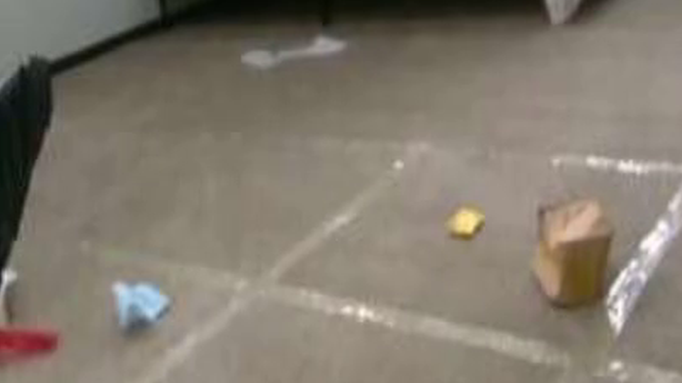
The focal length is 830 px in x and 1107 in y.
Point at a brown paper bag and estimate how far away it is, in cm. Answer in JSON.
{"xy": [574, 233], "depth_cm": 124.8}
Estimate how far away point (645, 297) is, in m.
1.230
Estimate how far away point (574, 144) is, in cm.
177.5
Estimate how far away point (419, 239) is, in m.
1.532
